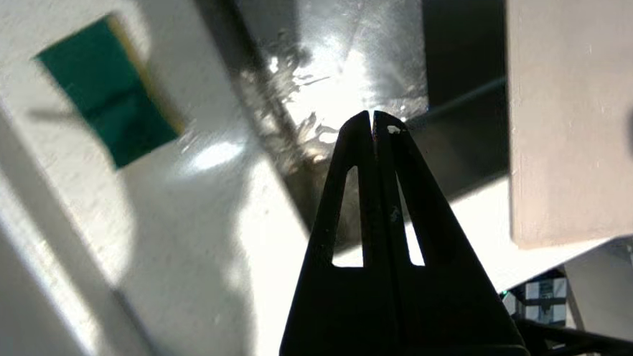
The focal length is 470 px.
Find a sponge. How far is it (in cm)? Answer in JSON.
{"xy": [90, 61], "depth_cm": 31.6}
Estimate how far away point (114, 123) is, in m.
0.33
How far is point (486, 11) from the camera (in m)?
0.59
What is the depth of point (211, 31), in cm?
34.2
